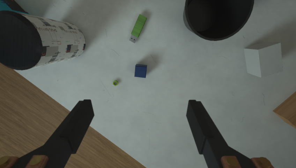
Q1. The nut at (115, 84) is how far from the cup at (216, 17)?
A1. 22.9 centimetres

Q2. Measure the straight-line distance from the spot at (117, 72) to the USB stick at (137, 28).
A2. 9.6 centimetres

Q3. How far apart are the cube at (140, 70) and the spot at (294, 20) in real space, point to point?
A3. 29.1 centimetres

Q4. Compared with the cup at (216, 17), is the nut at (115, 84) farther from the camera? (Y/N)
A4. Y

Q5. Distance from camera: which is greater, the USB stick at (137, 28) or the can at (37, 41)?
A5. the USB stick

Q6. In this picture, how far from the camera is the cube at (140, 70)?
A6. 26.9 centimetres

